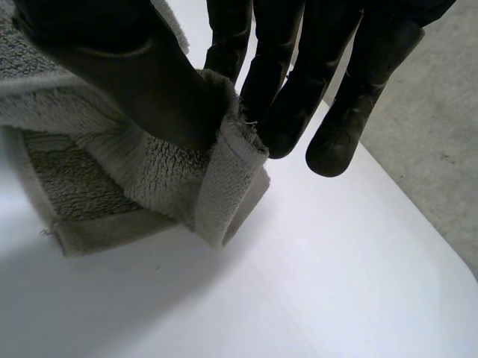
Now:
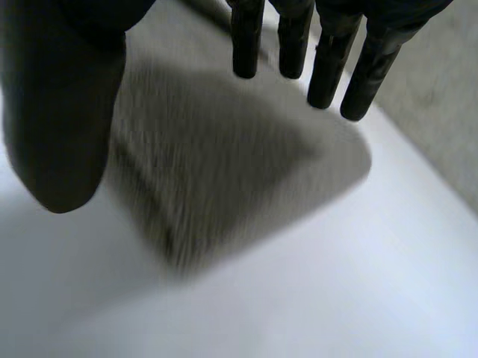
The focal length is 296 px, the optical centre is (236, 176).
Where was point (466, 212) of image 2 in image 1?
[395, 187]
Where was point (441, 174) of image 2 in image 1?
[376, 158]
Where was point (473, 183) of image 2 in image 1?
[400, 164]
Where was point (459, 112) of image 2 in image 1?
[387, 107]
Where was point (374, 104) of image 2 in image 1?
[323, 100]
